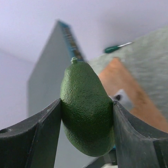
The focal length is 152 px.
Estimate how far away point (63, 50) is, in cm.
39.2
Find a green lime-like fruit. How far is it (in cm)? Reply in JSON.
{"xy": [85, 91], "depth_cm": 13.6}
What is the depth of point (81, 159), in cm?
23.2
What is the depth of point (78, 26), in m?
0.66
